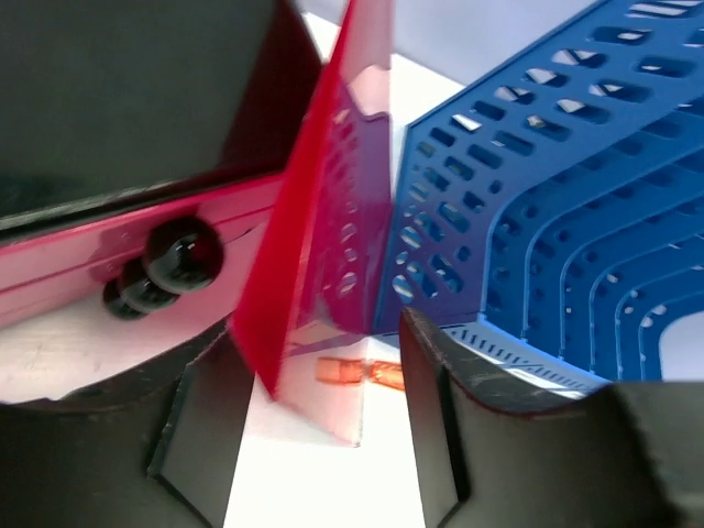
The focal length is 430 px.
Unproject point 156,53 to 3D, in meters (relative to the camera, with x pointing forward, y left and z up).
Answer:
(0.144, 0.063, 0.073)

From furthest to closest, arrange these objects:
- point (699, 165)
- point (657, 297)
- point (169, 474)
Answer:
point (657, 297)
point (699, 165)
point (169, 474)

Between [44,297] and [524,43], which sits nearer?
[44,297]

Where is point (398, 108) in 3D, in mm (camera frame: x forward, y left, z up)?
(500, -64, 185)

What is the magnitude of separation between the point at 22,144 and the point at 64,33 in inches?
1.51

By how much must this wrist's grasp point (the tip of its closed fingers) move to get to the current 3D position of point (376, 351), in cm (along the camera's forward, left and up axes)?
(25.5, -3.6, -6.1)

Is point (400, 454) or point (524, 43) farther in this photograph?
point (524, 43)

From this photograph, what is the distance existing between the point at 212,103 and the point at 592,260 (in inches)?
15.54

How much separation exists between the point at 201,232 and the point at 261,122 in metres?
0.048

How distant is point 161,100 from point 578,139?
10.95 inches

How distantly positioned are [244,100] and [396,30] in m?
0.407

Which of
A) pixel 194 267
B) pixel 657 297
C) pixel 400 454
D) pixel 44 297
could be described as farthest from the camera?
pixel 657 297

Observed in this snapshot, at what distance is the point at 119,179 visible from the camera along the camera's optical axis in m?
0.130

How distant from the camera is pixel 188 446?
86mm

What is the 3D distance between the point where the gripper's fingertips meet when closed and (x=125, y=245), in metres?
0.088

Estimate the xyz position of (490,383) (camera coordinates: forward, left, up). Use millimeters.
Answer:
(81, -28, -22)

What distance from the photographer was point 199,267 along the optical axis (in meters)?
0.165

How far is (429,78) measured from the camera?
550mm

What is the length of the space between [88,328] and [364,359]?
8.72 inches

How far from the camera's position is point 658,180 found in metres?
0.343

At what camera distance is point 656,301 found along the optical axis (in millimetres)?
457

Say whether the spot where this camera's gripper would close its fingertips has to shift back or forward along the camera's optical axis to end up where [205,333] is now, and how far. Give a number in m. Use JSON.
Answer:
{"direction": "back", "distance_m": 0.034}

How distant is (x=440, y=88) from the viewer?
55.7cm

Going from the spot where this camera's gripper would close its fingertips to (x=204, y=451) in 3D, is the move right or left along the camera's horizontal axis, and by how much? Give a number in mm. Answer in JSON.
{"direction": "left", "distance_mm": 26}

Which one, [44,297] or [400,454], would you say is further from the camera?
[400,454]

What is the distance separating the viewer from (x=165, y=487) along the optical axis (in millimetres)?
76

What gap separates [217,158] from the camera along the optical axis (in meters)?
0.151
